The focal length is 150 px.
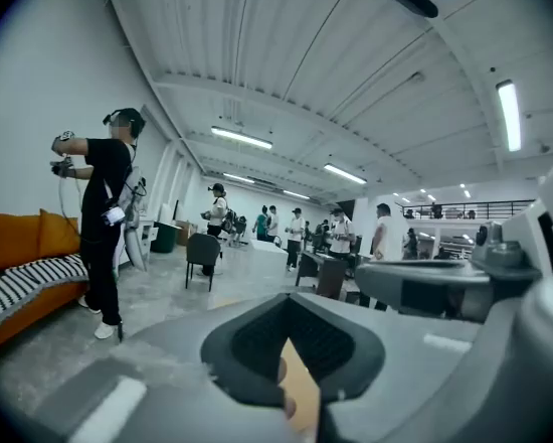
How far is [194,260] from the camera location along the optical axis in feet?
5.871

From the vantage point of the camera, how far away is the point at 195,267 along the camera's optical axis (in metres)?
2.647

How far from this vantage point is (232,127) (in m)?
2.762

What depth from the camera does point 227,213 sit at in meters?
2.483

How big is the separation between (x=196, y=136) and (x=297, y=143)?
244.1 centimetres

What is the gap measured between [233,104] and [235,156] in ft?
7.151

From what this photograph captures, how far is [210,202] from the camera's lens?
16.517 ft

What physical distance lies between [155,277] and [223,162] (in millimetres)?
3936

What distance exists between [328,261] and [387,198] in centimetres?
340.4

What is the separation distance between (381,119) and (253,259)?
321.2 centimetres

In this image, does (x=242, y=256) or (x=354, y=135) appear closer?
(x=354, y=135)

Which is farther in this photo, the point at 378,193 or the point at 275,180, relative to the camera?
the point at 275,180

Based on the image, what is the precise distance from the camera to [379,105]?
1.401 meters

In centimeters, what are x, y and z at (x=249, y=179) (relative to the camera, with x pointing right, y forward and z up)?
(-87.2, 480.9, 135.4)

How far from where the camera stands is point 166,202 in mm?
3820

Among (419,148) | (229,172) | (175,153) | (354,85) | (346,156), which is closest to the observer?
(354,85)

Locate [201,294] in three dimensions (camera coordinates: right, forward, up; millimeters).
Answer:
(-985, 1788, -954)

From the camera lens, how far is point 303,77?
4.473 ft

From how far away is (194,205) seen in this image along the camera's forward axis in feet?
15.845

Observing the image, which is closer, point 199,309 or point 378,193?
point 199,309

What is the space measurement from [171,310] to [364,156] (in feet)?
12.865

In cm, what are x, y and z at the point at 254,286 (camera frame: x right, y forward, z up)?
(-37.2, 246.3, -110.0)

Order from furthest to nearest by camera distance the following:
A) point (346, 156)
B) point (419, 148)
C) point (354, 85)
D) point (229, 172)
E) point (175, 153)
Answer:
point (229, 172) > point (175, 153) > point (346, 156) > point (419, 148) > point (354, 85)
